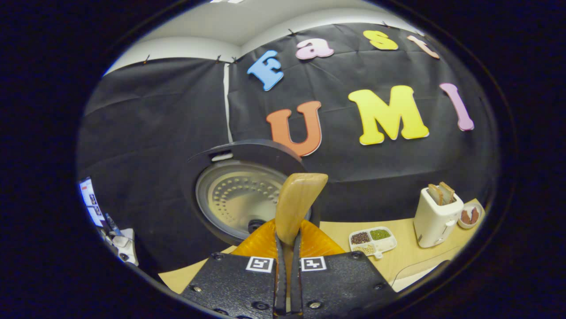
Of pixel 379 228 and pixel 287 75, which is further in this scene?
pixel 287 75

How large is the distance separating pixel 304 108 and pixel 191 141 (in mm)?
654

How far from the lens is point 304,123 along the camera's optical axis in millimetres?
659

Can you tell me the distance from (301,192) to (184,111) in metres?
0.90

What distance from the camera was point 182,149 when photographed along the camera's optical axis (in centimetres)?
65.2

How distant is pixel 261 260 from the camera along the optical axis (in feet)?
0.20

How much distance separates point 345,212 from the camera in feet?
1.98

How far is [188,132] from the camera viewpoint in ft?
2.22

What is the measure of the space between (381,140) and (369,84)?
309 millimetres

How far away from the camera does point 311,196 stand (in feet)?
0.32

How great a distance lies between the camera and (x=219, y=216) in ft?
0.63

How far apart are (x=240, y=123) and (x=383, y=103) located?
2.613 feet

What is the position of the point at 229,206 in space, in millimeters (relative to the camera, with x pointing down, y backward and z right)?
(70, -182, -75)

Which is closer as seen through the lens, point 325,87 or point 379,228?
point 379,228

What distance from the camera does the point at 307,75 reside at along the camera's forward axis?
61.3 cm

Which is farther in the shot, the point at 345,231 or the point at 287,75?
the point at 287,75

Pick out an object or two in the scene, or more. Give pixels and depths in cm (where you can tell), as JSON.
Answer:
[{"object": "white toaster", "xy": [435, 217]}, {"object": "wooden spoon", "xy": [295, 206], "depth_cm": 9.8}]

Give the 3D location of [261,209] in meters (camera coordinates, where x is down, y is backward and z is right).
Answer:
(0.073, -0.182, -0.029)
